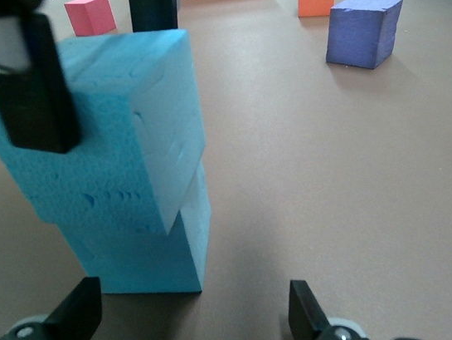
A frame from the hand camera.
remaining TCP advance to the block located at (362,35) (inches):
8
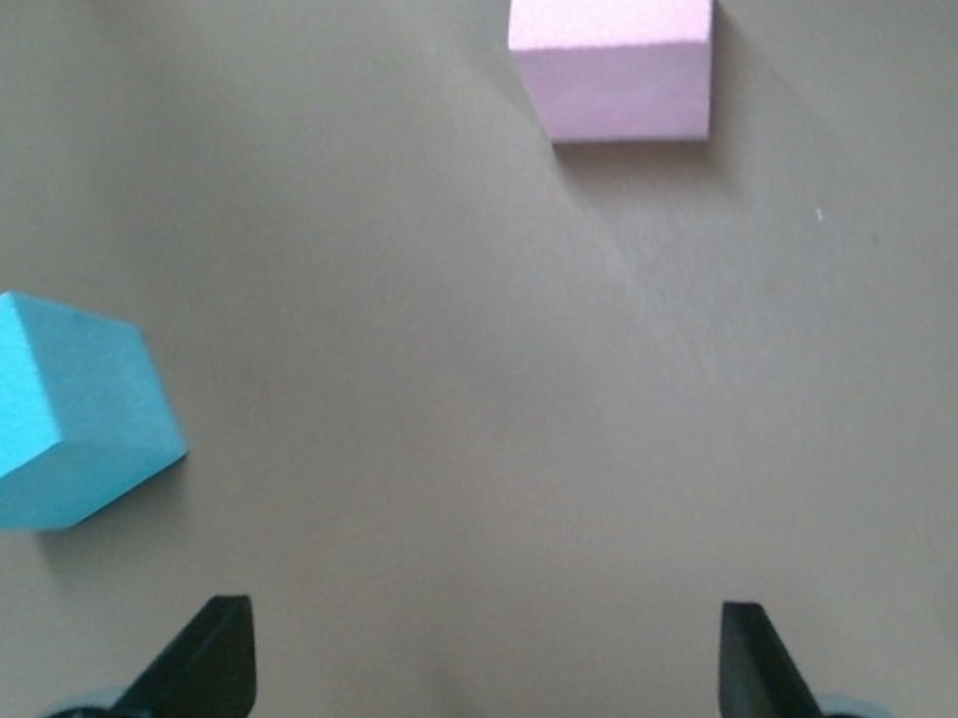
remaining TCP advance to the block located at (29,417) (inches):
4
